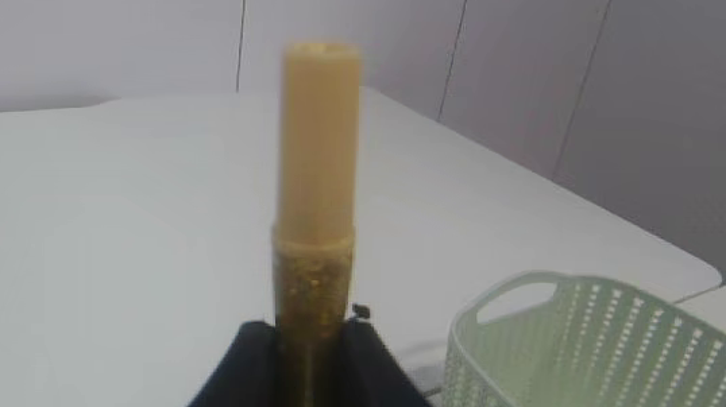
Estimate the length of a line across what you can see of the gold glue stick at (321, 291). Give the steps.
Physical size ≈ 1.3 cm
Opposite edges: (275, 290), (349, 292)
Size in pixels = √((349 - 275)² + (292 - 290)²) = 74 px
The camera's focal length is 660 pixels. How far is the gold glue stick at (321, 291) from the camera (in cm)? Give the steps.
Distance = focal length · physical size / size in pixels = 660 · 1.3 / 74 = 11.6 cm
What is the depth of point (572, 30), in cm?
124.1
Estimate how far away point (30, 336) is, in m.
0.440
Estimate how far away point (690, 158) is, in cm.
116.5
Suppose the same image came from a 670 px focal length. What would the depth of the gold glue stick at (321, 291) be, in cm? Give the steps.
Distance = focal length · physical size / size in pixels = 670 · 1.3 / 74 = 11.8 cm
